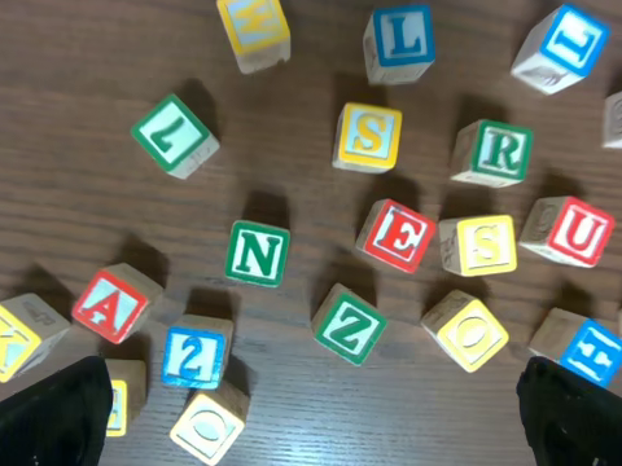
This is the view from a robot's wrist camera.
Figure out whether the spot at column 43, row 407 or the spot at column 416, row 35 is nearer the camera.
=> the spot at column 43, row 407
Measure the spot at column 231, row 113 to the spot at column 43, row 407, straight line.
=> 19.7cm
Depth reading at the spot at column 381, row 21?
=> 21.5cm
